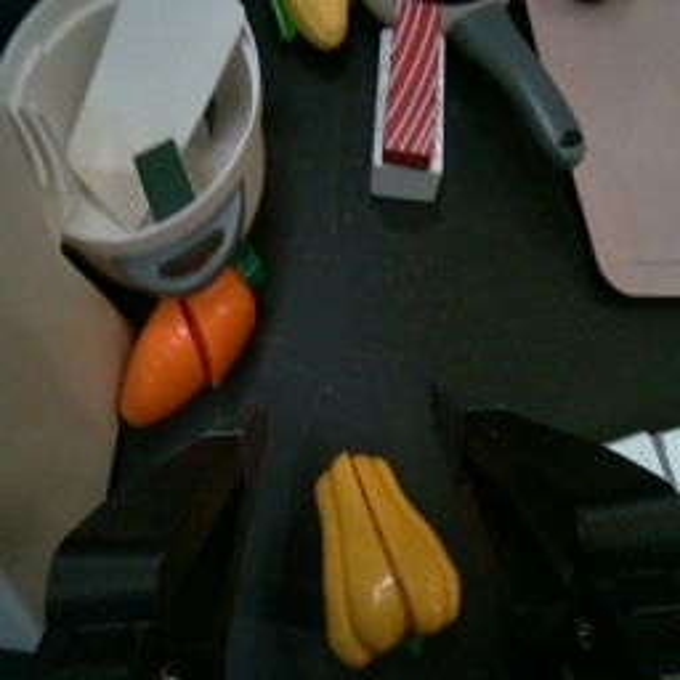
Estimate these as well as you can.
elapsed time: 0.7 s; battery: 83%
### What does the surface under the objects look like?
It is a dark, nearly black, flat surface.

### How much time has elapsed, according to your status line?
0.7 seconds

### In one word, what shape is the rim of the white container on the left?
Round

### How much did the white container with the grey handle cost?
I can't tell its price from a photo.

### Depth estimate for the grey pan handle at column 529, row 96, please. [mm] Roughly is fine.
about 216mm

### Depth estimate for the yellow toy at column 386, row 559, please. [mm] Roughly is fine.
about 148mm

